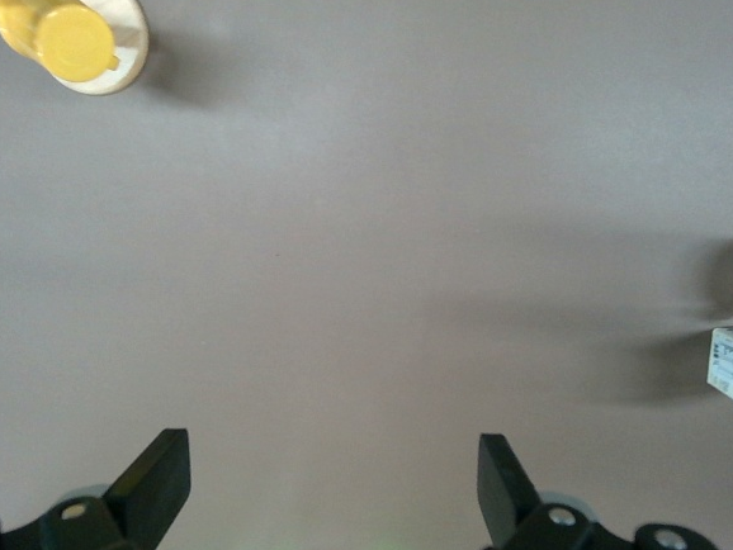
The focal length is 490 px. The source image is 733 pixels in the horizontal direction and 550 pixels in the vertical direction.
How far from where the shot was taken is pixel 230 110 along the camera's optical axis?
56.8 cm

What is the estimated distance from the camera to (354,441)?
648mm

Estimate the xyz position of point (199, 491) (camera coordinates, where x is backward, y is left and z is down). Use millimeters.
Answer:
(-681, 233, 302)

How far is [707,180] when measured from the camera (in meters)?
0.548

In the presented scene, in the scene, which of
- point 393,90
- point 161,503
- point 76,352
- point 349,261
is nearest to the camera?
point 161,503

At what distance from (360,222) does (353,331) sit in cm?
13.7

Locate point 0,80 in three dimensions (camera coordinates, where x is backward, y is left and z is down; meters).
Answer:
(-0.579, 0.435, -0.232)

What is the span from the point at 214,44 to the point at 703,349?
678 millimetres

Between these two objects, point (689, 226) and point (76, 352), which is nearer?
point (689, 226)

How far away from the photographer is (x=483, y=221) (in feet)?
1.887

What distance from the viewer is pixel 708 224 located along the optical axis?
1.831ft

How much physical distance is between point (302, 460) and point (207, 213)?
348 millimetres

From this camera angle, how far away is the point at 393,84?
21.64 inches

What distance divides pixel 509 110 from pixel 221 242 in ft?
1.217

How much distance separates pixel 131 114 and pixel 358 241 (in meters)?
0.308

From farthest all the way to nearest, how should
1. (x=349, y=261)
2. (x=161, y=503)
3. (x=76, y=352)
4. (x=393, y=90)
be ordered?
(x=76, y=352) → (x=349, y=261) → (x=393, y=90) → (x=161, y=503)

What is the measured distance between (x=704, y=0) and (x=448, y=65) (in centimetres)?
27.0

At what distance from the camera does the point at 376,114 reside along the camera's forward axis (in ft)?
1.831

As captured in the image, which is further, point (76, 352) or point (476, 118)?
point (76, 352)

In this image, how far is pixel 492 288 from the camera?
59.1 cm

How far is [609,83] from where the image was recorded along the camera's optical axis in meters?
0.534

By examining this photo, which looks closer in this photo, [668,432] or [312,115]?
[312,115]

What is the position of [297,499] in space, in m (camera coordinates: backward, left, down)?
(-0.673, 0.095, 0.310)
